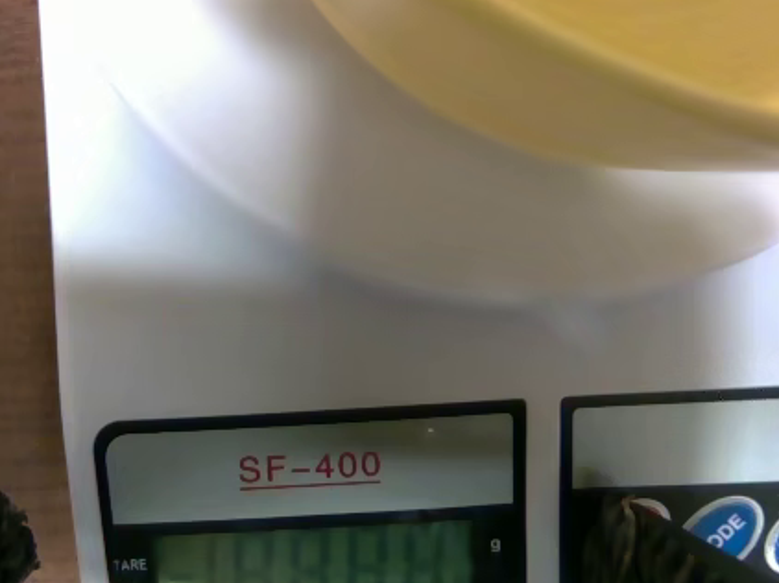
From the fingertips, the distance to the white scale near (218, 327) comes to 1.4 in.
To touch the display near (373, 572), the robot must shift its gripper 0.4 in right, 0.3 in down and 0.0 in back.
